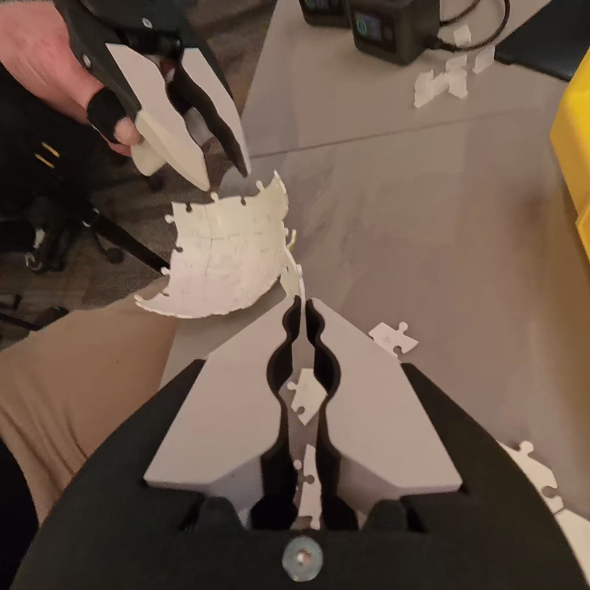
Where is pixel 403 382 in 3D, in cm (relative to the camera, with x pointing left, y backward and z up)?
(-2.9, -8.6, -2.4)

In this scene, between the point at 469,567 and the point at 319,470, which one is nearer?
the point at 469,567

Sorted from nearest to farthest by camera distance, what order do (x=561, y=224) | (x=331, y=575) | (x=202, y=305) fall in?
(x=331, y=575) → (x=561, y=224) → (x=202, y=305)

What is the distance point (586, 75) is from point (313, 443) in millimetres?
243

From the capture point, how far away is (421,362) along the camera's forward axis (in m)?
0.200

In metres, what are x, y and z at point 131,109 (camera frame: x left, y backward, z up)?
(0.102, -0.224, 0.113)

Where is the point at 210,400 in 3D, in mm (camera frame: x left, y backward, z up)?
(21, -80, -27)

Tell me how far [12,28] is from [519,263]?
1.203 ft

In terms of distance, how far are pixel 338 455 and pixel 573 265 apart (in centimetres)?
20.5

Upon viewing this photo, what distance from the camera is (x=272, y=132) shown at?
367mm

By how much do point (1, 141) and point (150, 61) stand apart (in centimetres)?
14.8

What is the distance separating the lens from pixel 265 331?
0.351 ft

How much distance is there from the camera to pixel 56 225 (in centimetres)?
162.1

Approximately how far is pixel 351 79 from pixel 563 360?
0.319m

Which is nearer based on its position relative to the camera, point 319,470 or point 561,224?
point 319,470

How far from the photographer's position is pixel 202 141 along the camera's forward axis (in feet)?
0.941

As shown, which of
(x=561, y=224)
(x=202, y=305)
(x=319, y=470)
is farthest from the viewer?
(x=202, y=305)

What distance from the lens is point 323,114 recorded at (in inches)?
13.73

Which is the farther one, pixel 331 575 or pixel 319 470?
pixel 319 470

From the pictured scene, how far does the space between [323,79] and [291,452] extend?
1.202 ft

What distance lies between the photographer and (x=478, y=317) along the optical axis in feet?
0.653

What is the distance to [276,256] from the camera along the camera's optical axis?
254 mm

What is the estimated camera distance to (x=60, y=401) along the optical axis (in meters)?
0.334
